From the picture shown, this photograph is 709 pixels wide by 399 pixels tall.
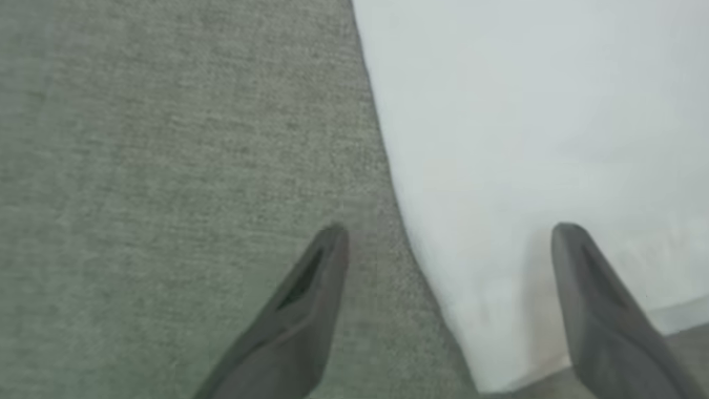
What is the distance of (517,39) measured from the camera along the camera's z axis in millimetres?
128

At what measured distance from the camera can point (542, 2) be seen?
131 millimetres

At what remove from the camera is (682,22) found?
0.416 feet

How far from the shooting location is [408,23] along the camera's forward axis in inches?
4.94

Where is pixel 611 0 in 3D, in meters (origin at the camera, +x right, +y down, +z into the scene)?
(0.069, -0.054, 0.130)

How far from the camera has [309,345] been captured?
0.280ft

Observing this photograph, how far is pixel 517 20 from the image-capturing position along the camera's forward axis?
13.0cm

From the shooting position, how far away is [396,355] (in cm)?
11.0

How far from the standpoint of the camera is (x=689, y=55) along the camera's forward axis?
125 mm

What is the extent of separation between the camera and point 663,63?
0.12 meters
